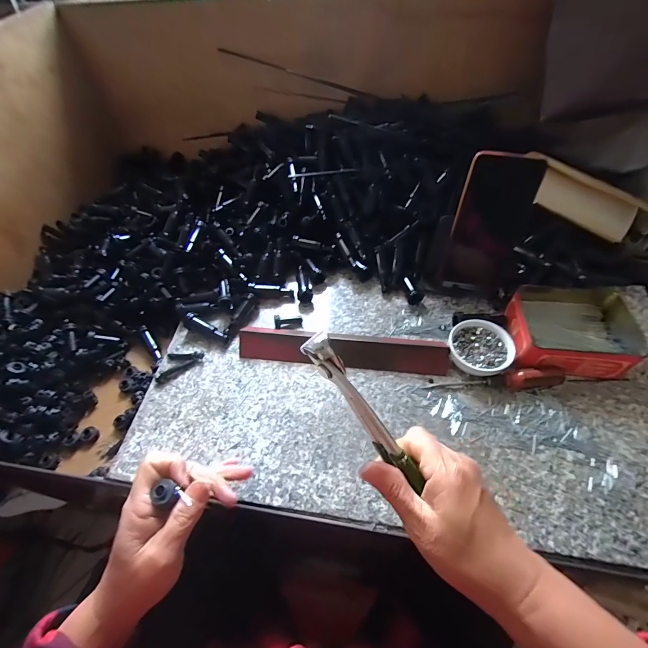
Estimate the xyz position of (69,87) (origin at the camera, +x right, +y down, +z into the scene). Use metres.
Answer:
(-0.439, -0.406, 0.593)

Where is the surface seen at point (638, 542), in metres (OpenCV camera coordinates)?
(0.284, 0.199, 0.313)

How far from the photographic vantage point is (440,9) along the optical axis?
19.87 inches

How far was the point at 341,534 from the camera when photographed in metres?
0.922

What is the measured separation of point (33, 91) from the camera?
1.696 feet

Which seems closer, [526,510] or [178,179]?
[526,510]

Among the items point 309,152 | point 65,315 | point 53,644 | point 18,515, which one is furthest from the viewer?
point 18,515

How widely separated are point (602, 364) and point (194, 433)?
0.471 m

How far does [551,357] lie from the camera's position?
0.393 meters

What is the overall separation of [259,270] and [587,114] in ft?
1.569

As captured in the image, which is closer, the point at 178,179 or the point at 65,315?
the point at 65,315

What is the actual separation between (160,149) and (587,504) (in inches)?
34.57

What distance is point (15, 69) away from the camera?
521mm

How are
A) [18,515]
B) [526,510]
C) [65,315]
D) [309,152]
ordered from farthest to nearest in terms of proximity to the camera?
[18,515] > [309,152] > [65,315] > [526,510]

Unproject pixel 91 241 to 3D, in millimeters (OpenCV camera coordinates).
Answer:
(-377, -133, 549)

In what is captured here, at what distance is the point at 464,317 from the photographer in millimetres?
452

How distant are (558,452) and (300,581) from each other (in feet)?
2.599

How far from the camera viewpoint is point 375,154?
54.6 cm

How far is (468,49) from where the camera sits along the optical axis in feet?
1.738

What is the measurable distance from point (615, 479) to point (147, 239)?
25.89 inches

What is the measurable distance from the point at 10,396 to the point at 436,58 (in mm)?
754

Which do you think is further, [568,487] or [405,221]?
[405,221]

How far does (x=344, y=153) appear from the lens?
1.830ft
